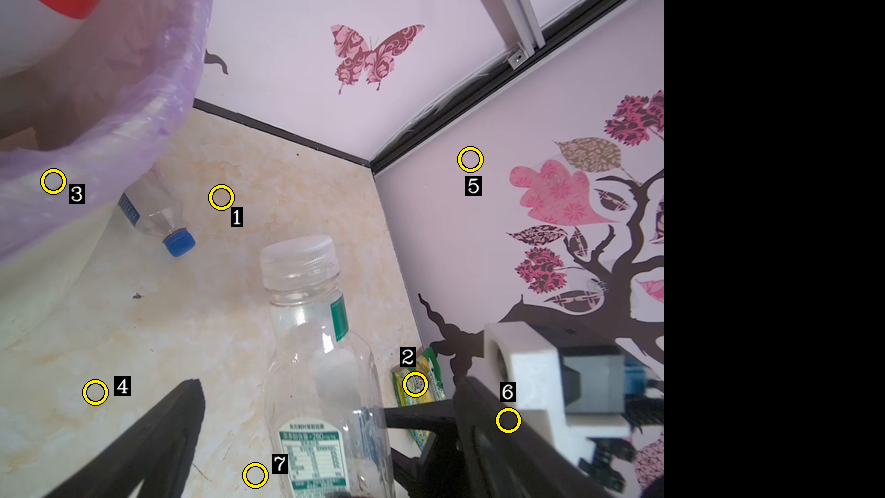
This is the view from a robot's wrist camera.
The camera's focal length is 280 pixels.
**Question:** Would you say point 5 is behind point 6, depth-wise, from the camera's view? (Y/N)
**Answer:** Y.

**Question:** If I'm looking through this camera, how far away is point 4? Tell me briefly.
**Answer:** The distance between the lens and point 4 is 0.272 m.

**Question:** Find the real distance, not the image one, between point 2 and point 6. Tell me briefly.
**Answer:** The Euclidean distance from point 2 to point 6 measures 0.544 m.

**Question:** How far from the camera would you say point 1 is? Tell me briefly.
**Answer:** In camera coordinates, point 1 has a depth of 0.435 m.

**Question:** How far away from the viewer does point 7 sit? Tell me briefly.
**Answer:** The range from the camera to point 7 is 0.347 m.

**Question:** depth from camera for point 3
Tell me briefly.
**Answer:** The camera sees point 3 at a depth of 0.065 m.

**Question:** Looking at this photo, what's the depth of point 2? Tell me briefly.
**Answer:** The depth of point 2 is 0.564 m.

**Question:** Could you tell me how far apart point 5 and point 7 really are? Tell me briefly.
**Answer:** A straight line from point 5 to point 7 would be 0.703 m long.

